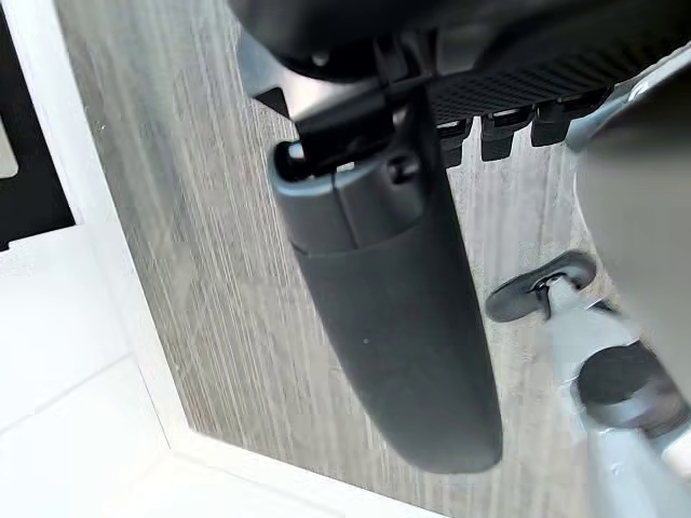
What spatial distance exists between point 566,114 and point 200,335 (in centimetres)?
90.7

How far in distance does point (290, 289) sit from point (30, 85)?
76.6 centimetres

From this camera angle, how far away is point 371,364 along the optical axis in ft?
0.208

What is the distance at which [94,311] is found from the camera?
0.869m

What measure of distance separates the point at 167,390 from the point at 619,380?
1.017 m

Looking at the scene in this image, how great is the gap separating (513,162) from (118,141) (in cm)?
83.3

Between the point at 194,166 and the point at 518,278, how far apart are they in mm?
712

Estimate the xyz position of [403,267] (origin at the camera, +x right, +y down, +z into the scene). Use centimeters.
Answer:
(0.8, 0.1, 5.3)

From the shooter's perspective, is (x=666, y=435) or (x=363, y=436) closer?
(x=666, y=435)

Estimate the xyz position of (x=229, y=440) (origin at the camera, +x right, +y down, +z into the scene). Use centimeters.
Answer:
(-34.6, 50.0, 91.7)

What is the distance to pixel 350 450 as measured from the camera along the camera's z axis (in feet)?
2.777

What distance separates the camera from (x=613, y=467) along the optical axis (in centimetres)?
26.2

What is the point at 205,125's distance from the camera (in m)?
0.691

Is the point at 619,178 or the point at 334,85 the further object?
the point at 619,178

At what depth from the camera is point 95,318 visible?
87.5cm

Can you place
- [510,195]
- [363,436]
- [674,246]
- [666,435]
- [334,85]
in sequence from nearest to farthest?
[334,85] → [674,246] → [666,435] → [510,195] → [363,436]

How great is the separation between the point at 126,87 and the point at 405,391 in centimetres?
90.0

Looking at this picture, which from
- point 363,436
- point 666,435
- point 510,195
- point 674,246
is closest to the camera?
point 674,246

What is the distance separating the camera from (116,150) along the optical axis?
744 mm

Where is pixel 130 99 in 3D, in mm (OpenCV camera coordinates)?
(-482, -353, 706)

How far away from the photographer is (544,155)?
1.834ft

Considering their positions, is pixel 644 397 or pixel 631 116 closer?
pixel 631 116

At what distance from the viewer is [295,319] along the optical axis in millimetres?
784
